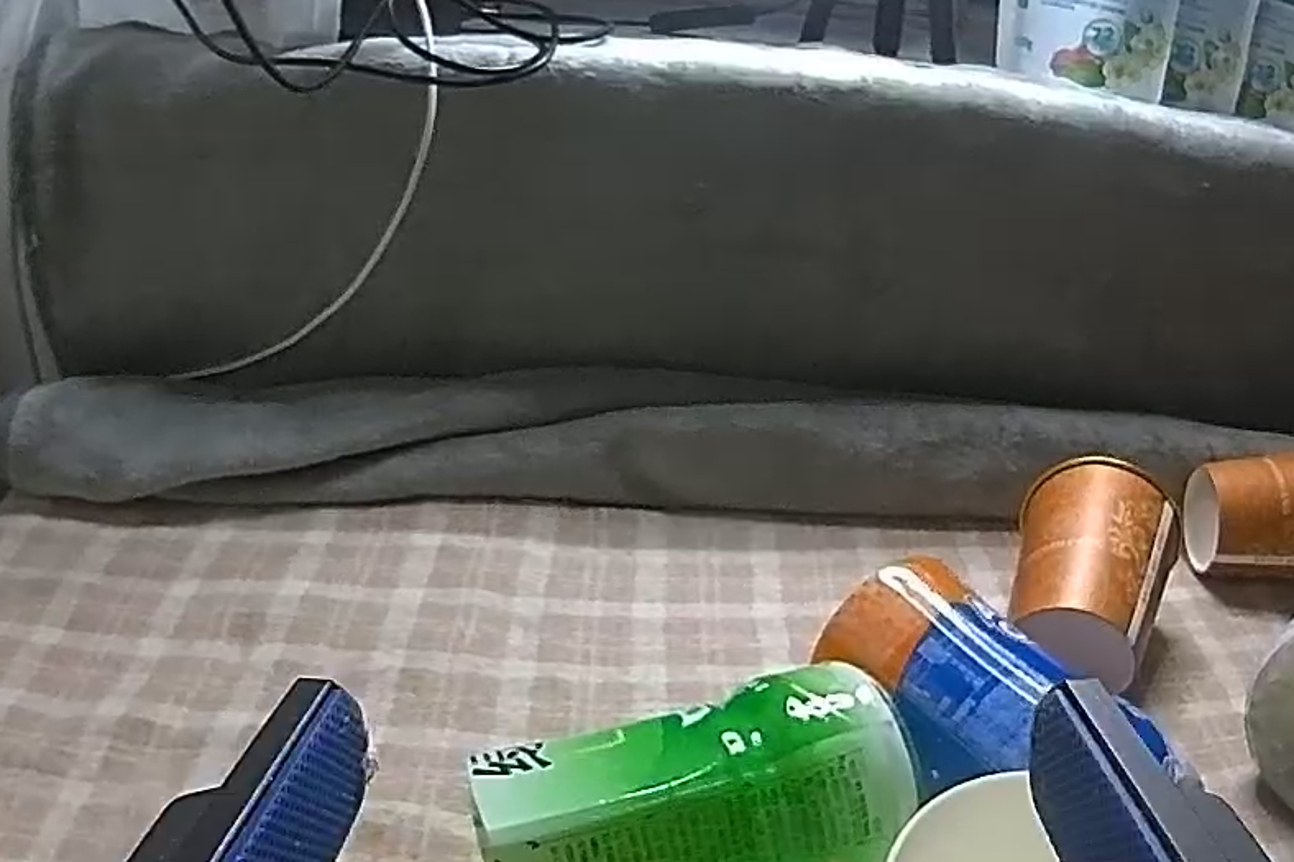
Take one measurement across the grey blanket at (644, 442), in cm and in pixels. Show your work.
Actual span ≈ 6.2 cm
Edge pixels: (644, 504), (646, 371)
Span in the image = √((646 − 644)² + (504 − 371)²) = 133 px
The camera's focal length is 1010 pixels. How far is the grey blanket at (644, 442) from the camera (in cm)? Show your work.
Depth = focal length × actual span ÷ span in the image = 1010 × 6.2 ÷ 133 = 47.1 cm
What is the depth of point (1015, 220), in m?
0.455
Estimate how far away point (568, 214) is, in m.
0.443
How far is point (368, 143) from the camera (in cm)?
41.7
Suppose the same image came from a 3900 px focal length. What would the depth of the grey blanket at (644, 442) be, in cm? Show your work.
Depth = focal length × actual span ÷ span in the image = 3900 × 6.2 ÷ 133 = 181.8 cm
